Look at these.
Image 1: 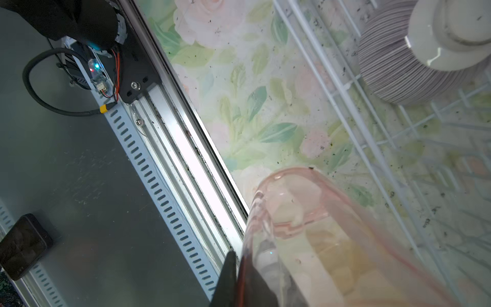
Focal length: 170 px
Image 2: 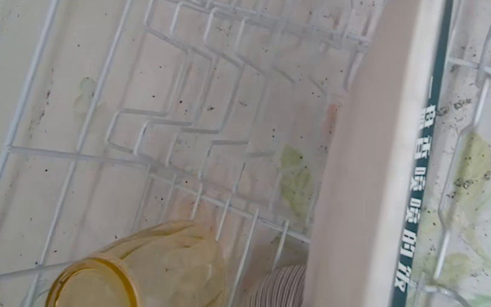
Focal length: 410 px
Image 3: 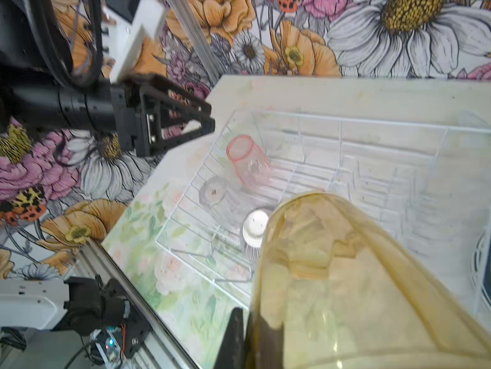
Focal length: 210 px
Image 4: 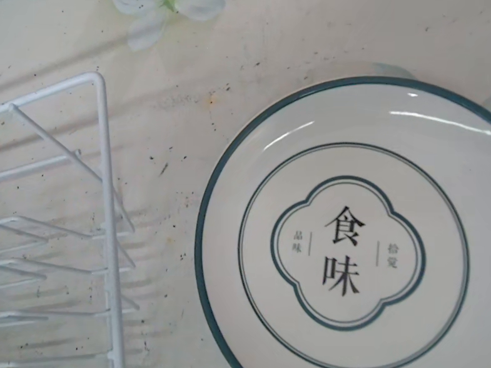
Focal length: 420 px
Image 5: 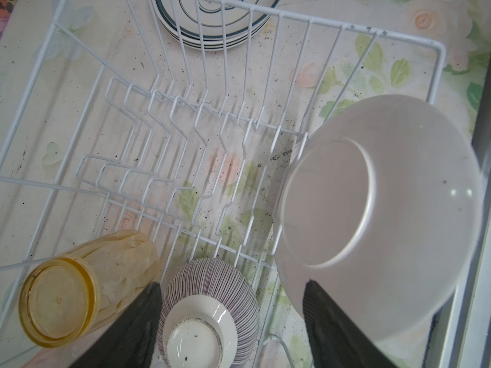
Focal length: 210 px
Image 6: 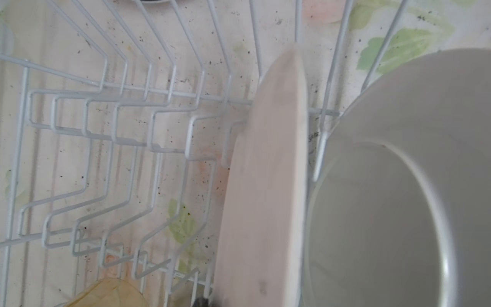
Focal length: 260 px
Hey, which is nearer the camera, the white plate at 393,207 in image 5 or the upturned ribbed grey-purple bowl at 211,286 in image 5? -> The white plate
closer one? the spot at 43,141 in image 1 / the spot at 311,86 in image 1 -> The spot at 311,86 in image 1
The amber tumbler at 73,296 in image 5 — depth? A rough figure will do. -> 16 centimeters
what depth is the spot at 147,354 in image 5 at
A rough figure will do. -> 8 centimeters
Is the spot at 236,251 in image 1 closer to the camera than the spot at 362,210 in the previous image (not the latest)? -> Nope
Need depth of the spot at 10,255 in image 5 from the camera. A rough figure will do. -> 28 centimeters
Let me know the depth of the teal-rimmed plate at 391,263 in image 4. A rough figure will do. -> 25 centimeters
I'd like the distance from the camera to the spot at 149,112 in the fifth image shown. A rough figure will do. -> 28 centimeters
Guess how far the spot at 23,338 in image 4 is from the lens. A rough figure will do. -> 30 centimeters
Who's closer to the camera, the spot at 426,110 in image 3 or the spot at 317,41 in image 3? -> The spot at 426,110 in image 3
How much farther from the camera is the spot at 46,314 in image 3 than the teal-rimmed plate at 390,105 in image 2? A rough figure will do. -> 29 centimeters
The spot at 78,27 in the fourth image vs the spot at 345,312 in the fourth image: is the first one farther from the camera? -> Yep
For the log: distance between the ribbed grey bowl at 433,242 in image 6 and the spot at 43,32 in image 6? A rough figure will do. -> 38 centimeters
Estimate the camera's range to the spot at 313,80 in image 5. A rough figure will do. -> 28 centimeters
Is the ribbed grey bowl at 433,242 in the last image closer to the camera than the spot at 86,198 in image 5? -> Yep
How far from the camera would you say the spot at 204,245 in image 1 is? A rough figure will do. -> 29 centimeters
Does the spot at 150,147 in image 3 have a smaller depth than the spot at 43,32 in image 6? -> Yep
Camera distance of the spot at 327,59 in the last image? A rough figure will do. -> 22 centimeters
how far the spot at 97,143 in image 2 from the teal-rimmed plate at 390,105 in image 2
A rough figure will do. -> 39 centimeters
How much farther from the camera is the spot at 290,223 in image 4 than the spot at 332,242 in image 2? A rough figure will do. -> 19 centimeters
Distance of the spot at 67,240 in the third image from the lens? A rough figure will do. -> 65 centimeters
